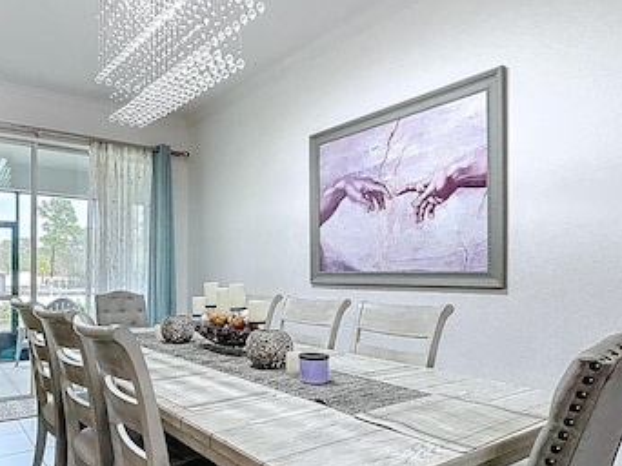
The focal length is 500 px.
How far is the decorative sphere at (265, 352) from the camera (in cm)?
179.5
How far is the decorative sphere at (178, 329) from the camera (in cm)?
246.9
